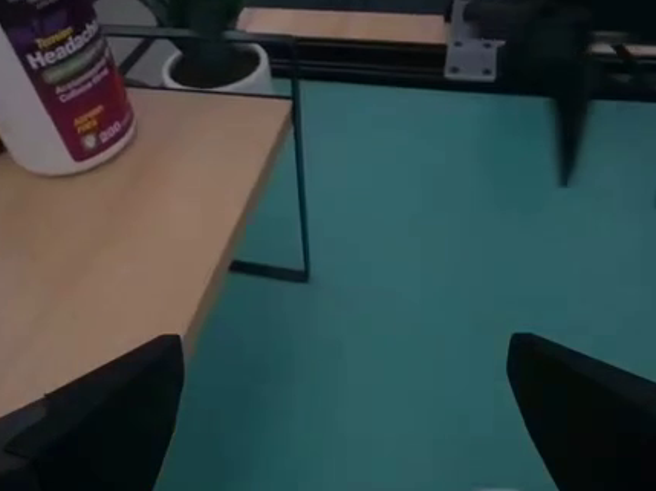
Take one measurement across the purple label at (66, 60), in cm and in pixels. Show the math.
Actual span ≈ 3.6 cm
Opposite edges: (30, 79), (104, 41)
Span in pixels = sqrt((104 - 30)^2 + (79 - 41)^2) = 83 px
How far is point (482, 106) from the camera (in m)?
0.47
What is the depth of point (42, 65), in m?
0.20
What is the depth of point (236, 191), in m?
0.22
